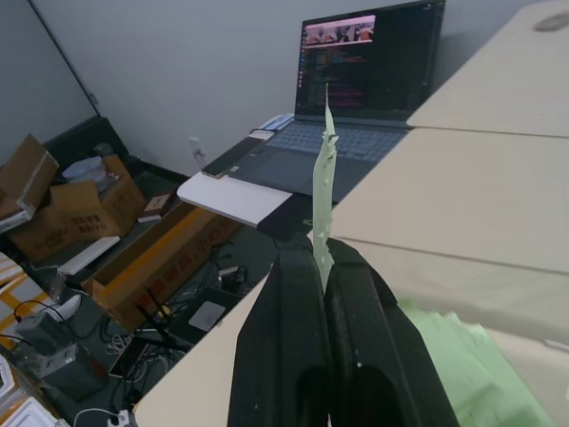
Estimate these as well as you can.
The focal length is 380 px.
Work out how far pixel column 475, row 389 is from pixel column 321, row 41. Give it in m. 0.797 m.
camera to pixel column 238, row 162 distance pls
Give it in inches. 32.1 in.
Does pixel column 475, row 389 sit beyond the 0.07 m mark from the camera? Yes.
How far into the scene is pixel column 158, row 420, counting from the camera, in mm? 235 mm.
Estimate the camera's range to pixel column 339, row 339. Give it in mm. 63 mm.
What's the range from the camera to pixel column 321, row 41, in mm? 818 mm.
